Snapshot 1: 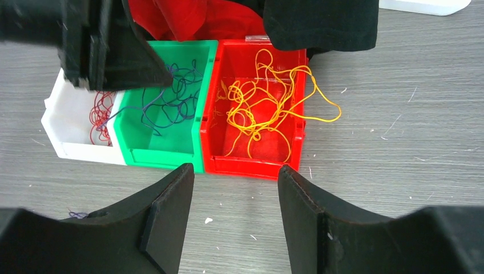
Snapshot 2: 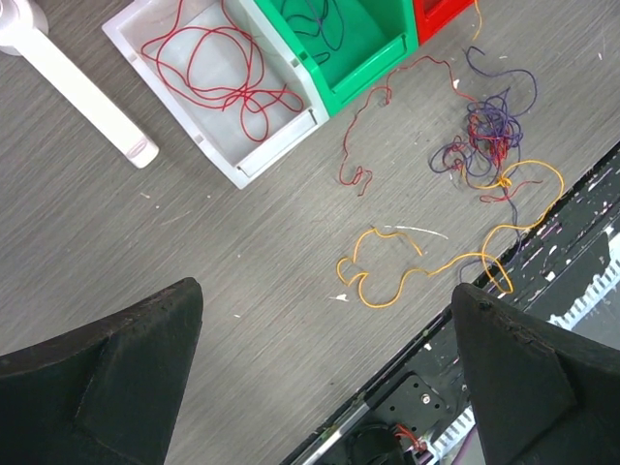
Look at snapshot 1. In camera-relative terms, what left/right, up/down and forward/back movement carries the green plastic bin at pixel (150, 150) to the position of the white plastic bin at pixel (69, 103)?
142mm left, 73mm up and 43mm forward
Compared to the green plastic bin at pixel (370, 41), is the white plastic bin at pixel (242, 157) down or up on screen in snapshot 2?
down
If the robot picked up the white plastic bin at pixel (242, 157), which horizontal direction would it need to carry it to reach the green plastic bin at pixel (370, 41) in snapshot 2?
right
